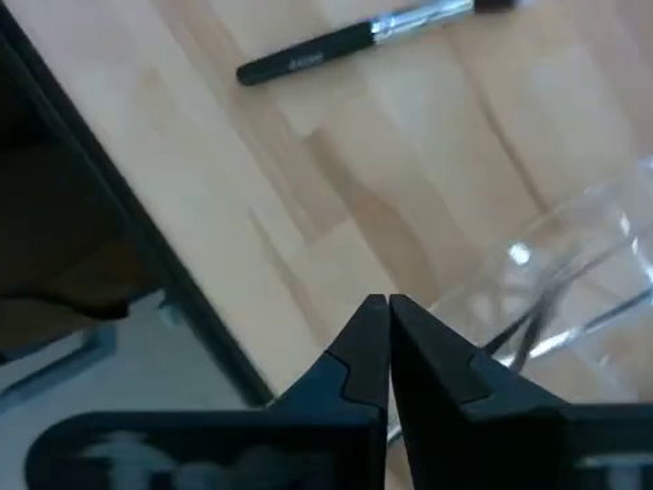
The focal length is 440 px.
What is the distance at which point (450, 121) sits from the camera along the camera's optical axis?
0.692ft

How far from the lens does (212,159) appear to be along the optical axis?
241mm

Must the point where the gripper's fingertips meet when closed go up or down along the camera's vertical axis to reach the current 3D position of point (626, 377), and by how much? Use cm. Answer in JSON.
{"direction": "down", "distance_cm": 5.1}

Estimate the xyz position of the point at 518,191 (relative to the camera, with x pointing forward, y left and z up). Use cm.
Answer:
(21.1, -9.4, 2.6)

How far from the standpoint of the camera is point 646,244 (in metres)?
0.203

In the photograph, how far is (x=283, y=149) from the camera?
0.232 metres

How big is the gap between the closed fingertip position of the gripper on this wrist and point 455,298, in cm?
13.1

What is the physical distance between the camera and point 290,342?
25.4 cm

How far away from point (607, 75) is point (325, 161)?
137 mm

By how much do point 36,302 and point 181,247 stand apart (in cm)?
32.4

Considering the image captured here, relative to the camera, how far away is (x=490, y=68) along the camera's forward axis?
20.2cm

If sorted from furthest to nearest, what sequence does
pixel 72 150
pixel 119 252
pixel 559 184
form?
pixel 119 252 > pixel 72 150 > pixel 559 184

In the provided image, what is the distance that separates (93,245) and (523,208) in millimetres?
420

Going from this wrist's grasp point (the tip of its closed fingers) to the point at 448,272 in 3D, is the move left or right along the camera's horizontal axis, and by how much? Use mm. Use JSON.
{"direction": "right", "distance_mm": 46}

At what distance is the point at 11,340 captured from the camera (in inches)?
19.57

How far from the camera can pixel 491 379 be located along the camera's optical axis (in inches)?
2.55

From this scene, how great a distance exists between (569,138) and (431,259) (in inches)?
3.42

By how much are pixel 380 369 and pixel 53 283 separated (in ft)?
1.651

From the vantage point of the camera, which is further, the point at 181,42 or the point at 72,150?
the point at 72,150

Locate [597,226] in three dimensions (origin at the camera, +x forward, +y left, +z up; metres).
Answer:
(0.206, -0.132, 0.009)

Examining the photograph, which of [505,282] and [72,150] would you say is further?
[72,150]

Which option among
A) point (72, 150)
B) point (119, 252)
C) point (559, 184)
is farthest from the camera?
point (119, 252)

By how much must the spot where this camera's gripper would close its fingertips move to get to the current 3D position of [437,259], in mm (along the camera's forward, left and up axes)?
(118, -40, 10)

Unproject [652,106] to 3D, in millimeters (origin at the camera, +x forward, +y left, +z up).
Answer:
(191, -148, 63)

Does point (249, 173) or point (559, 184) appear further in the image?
point (249, 173)

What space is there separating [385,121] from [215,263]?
0.397 feet

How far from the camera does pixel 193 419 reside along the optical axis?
0.036 metres
